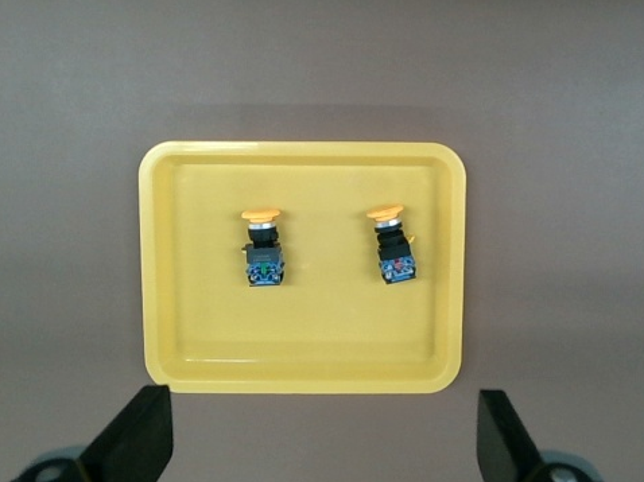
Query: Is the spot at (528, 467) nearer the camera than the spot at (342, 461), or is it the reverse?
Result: the spot at (528, 467)
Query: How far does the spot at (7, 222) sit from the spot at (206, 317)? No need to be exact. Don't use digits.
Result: nine inches
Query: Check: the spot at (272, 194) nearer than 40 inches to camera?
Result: yes
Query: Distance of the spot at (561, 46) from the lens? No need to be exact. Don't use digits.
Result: twenty inches
